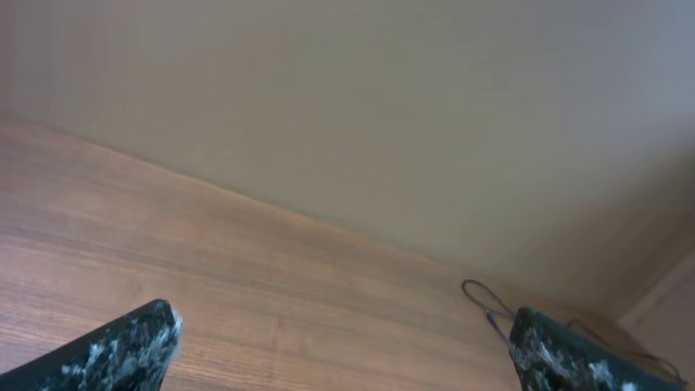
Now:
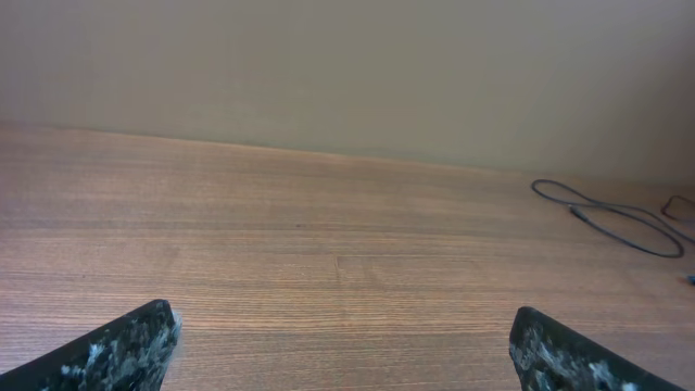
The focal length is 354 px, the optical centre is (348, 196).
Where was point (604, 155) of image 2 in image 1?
[528, 270]
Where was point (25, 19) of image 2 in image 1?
[63, 38]
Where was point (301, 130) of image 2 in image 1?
[277, 188]
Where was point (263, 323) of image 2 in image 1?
[201, 371]
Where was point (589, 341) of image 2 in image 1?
on the gripper
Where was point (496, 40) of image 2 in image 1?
[458, 159]
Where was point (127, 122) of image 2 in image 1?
[123, 142]
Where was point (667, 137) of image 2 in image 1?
[580, 267]
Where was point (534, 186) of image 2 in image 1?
[464, 285]
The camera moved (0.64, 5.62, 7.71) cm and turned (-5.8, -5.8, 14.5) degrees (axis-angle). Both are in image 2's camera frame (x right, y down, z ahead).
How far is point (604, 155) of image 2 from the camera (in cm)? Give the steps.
Match in image 1: (528, 270)
Lens distortion: small
Corrected for the turn = (528, 270) rotated by (5.8, 5.8, -14.5) degrees = (583, 183)
Disparity in y = 183 - 155 = 28 px
Pixels from centre = 183 - 196 = -13 px
Depth = (focal length * move down - pixels from centre * move ahead) / disparity = (354 * 5.62 - (-13) * 7.71) / 28 = (1989.48 - (-100.23)) / 28 = 2089.71 / 28 = 74.6 cm
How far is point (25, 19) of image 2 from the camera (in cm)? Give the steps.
Match in image 1: (63, 38)
Lens distortion: small
Corrected for the turn = (63, 38) rotated by (5.8, 5.8, -14.5) degrees = (75, 79)
Disparity in y = 79 - 19 = 60 px
Pixels from centre = 79 - 196 = -117 px
Depth = (focal length * move down - pixels from centre * move ahead) / disparity = (354 * 5.62 - (-117) * 7.71) / 60 = (1989.48 - (-902.07)) / 60 = 2891.55 / 60 = 48.2 cm
